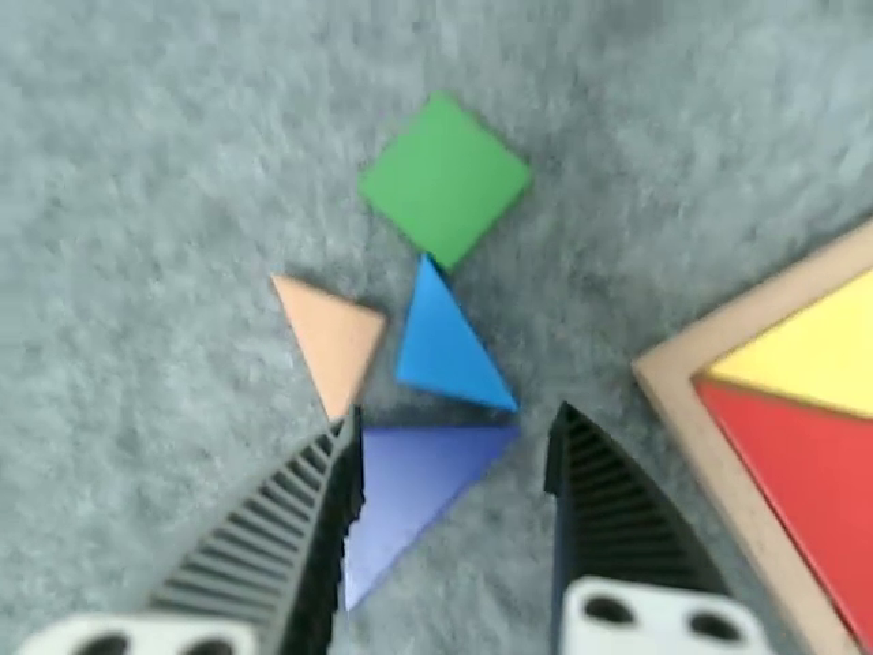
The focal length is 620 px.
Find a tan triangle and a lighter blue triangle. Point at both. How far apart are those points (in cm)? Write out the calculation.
Tan triangle: at (336, 341), depth: about 15.1 cm
Lighter blue triangle: at (444, 341), depth: about 14.9 cm
Gap in the image plane: about 2.6 cm
Depth gap = 15.1 - 14.9 = 0.2 cm
Straight-line distance = sqrt(gap in the image plane^2 + depth gap^2) = sqrt(2.6^2 + 0.2^2) = 2.6 cm
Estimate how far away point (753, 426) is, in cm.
14.3
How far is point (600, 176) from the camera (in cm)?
15.6
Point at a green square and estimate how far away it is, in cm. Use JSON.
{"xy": [444, 179], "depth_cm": 15.1}
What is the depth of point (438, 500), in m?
0.14
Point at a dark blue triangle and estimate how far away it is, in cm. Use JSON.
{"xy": [408, 485], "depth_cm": 14.6}
